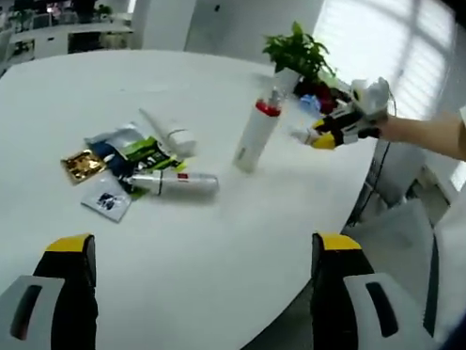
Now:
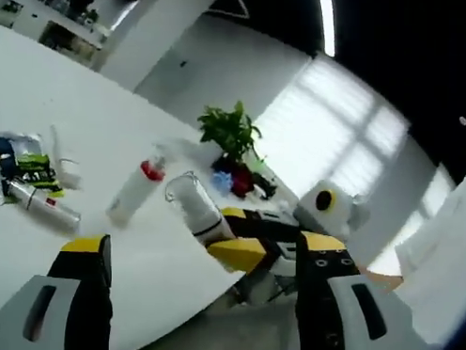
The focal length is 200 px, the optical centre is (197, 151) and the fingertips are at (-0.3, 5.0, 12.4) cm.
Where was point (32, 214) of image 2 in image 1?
[166, 198]
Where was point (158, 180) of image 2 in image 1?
[277, 114]
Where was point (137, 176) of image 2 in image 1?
[256, 117]
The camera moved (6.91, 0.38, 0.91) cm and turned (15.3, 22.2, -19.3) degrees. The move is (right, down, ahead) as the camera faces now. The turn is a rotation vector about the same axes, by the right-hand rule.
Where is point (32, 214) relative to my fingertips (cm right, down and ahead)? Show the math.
Same point in image 1: (166, 198)
Lens distortion: too large to triangulate
Depth: about 20.1 cm
Right of the camera: about -23.7 cm
Down from the camera: about 9.1 cm
From the fingertips = (right, down, depth) - fingertips = (-23.7, 9.1, 20.1) - (-0.3, 5.0, 12.4) = (-23.4, 4.1, 7.7) cm
Would the fingertips close on that exact spot? no
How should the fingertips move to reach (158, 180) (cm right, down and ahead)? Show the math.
Same point in image 1: (277, 114)
Lens distortion: too large to triangulate
Depth: about 31.3 cm
Right of the camera: about -6.3 cm
Down from the camera: about 4.6 cm
From the fingertips = (right, down, depth) - fingertips = (-6.3, 4.6, 31.3) - (-0.3, 5.0, 12.4) = (-6.0, -0.4, 18.9) cm
Would the fingertips close on that exact spot? no
